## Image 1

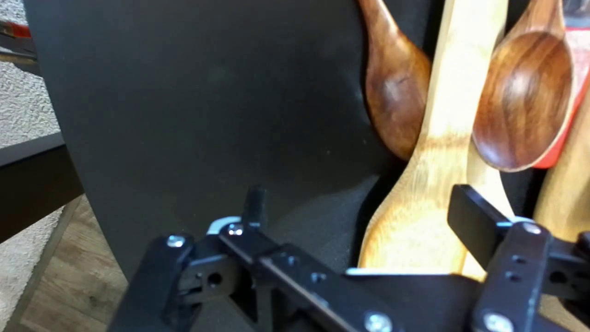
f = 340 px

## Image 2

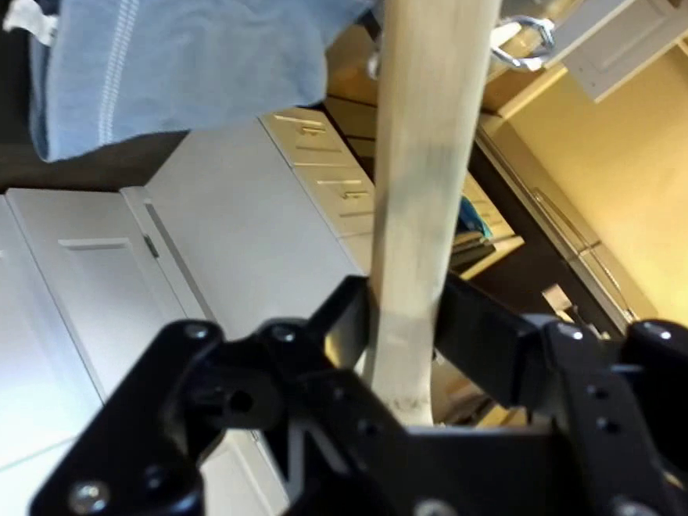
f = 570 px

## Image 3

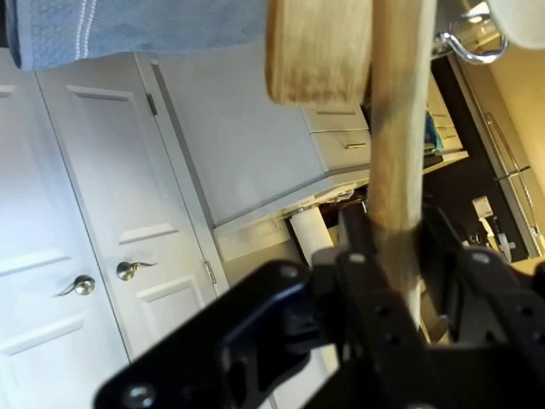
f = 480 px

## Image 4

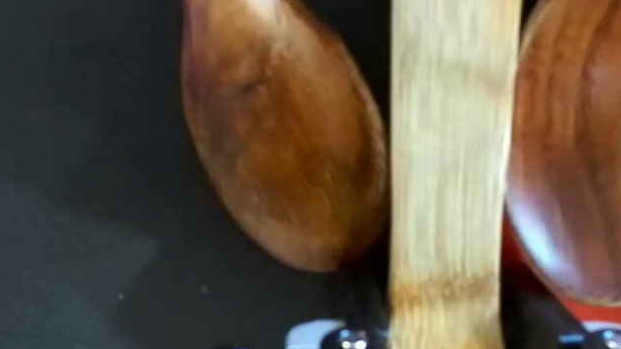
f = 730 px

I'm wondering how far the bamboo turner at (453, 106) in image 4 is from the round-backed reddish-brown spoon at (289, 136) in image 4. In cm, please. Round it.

3 centimetres

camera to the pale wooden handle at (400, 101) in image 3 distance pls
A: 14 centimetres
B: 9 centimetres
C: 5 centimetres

A: 14 centimetres

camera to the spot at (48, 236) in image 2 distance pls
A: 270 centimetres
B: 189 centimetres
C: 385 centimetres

B: 189 centimetres

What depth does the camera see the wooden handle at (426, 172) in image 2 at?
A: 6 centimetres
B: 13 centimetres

B: 13 centimetres

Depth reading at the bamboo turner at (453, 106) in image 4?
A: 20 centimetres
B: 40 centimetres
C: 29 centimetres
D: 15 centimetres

D: 15 centimetres

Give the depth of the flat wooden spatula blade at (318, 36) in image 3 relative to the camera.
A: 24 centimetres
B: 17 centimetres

B: 17 centimetres

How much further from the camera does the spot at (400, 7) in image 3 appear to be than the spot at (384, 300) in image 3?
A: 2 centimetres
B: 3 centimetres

B: 3 centimetres

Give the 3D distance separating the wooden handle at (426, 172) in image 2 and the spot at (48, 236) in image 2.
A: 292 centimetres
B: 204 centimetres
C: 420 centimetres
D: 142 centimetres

B: 204 centimetres

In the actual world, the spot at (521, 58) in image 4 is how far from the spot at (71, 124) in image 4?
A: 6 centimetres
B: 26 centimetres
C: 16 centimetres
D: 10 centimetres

D: 10 centimetres

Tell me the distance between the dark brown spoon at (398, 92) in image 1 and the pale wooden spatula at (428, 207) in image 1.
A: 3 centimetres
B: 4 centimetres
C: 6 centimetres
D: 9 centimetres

C: 6 centimetres

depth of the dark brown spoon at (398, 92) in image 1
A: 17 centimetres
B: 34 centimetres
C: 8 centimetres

A: 17 centimetres

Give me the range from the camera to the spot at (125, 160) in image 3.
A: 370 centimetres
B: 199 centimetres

B: 199 centimetres

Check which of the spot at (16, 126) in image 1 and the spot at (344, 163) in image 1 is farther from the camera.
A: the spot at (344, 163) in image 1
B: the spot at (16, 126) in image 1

B: the spot at (16, 126) in image 1

